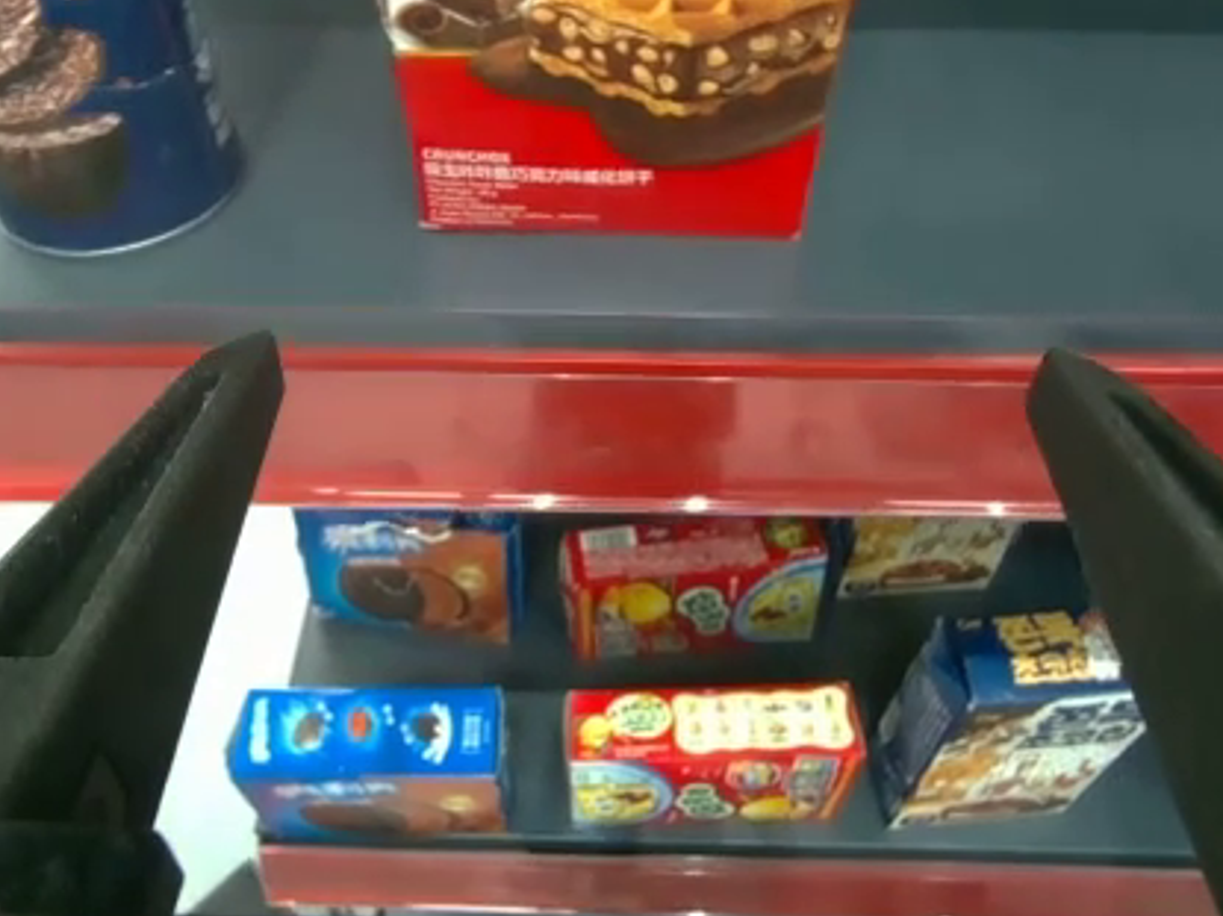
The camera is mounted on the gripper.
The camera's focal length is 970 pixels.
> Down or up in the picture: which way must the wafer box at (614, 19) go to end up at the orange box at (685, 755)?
down
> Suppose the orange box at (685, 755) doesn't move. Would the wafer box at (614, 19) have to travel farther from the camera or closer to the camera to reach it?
farther
